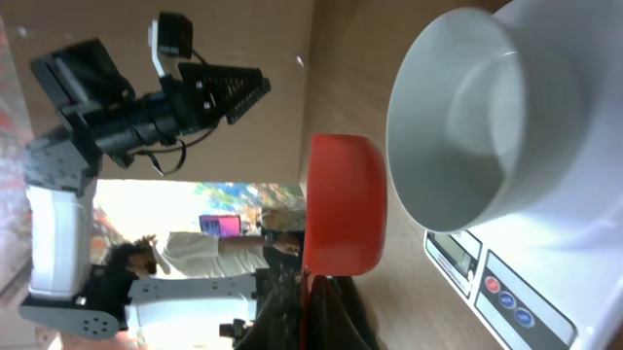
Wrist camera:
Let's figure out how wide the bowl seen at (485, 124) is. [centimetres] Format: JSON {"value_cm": 11.4}
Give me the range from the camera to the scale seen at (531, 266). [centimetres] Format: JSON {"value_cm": 18.7}
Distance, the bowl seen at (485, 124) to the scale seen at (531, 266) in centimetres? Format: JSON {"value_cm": 9.0}
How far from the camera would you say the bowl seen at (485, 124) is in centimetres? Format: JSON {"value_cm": 19.7}
